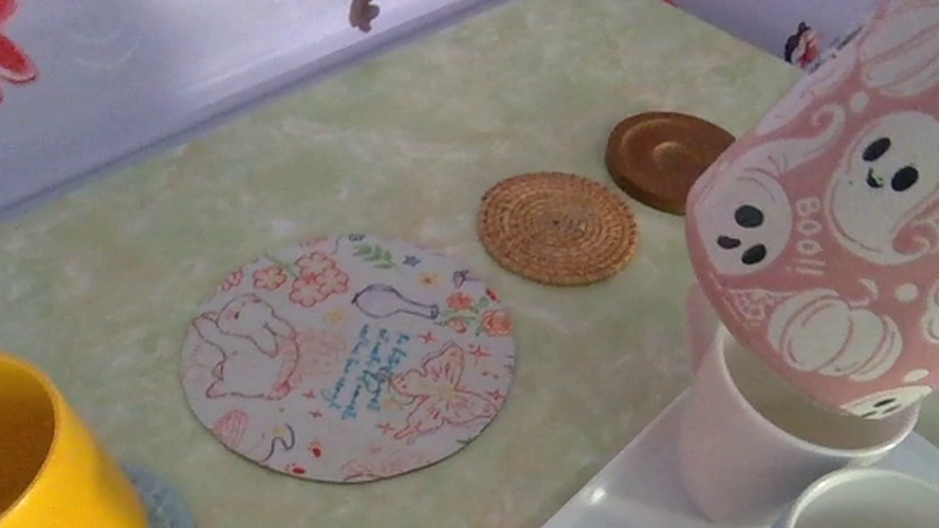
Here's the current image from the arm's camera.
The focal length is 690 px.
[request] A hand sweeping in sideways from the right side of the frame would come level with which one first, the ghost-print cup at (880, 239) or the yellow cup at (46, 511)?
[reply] The ghost-print cup.
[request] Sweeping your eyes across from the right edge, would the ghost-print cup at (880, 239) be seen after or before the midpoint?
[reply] Before.
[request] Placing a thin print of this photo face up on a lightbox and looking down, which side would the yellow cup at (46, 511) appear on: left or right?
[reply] Left.
